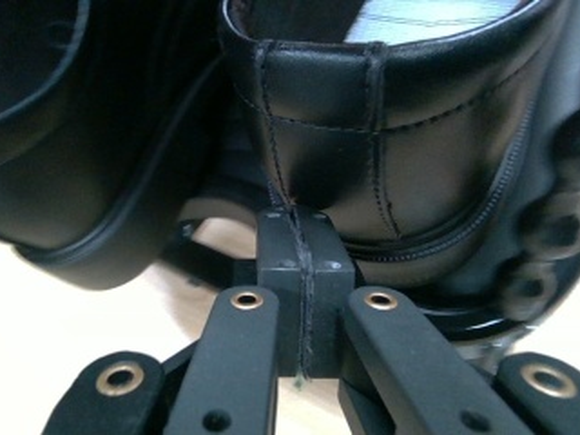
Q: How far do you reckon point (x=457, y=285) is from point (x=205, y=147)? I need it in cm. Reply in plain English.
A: distance from point (x=457, y=285) to point (x=205, y=147) is roughly 13.6 centimeters
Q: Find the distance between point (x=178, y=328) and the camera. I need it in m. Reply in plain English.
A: In camera coordinates, point (x=178, y=328) has a depth of 0.274 meters.
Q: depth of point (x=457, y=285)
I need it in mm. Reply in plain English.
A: The z-distance from the camera to point (x=457, y=285) is 123 millimeters.
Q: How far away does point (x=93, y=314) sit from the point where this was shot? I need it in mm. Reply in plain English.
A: The z-distance from the camera to point (x=93, y=314) is 293 millimeters.
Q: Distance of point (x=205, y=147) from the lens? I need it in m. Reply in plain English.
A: Along the camera's viewing axis, point (x=205, y=147) is 0.203 meters out.
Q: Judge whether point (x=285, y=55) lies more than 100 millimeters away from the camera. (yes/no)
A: no
